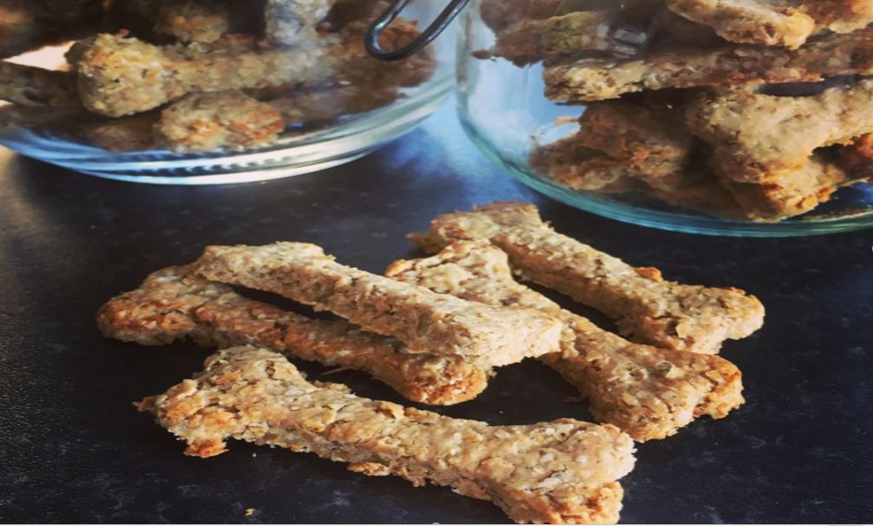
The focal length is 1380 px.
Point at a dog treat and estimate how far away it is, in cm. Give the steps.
Location: (401, 437)
Edge pixels: (146, 399), (620, 490)
Size in pixels = √((620 - 146)² + (490 - 399)²) = 483 px
Physical size ≈ 8.0 cm
Distance = focal length · physical size / size in pixels = 1380 · 8.0 / 483 = 22.9 cm
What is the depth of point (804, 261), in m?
0.301
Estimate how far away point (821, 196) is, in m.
0.284
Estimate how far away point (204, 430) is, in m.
0.232
